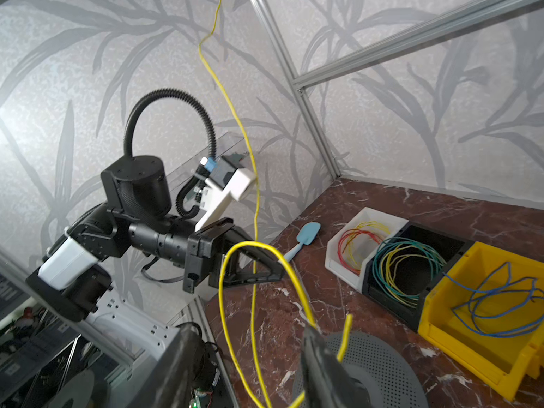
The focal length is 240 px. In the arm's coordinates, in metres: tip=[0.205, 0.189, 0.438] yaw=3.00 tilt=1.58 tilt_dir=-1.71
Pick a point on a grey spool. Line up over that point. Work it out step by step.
Grey spool: pixel (376, 367)
Where the gripper would land: below the picture
Gap right in the picture: about 0.022 m
Gap up in the picture: about 0.166 m
Picture right, in the arm's axes = (cos(yaw), sin(yaw)) = (cos(3.00), sin(3.00)) = (-0.990, 0.141)
Picture up, in the arm's axes = (-sin(yaw), cos(yaw)) = (-0.141, -0.990)
Move = gap right * picture right + gap up * picture up = 0.022 * (-0.990, 0.141) + 0.166 * (-0.141, -0.990) = (-0.045, -0.161) m
Goal = tip + move = (0.205, 0.189) + (-0.045, -0.161) = (0.160, 0.028) m
Length of the move = sqrt((-0.045)^2 + (-0.161)^2) = 0.167 m
Lined up before the move (within 0.02 m)? 0.167 >= 0.02, so no
